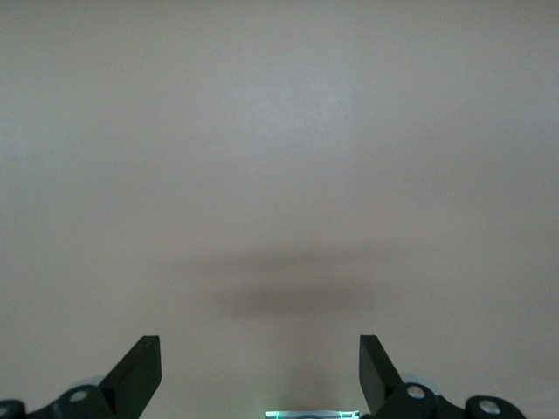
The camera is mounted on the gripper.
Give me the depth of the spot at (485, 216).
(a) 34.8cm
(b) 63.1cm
b
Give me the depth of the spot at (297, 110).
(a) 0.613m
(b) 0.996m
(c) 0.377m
a
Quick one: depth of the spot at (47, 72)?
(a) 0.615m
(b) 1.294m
a
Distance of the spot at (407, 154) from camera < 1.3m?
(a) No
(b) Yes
b
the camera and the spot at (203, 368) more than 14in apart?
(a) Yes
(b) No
a
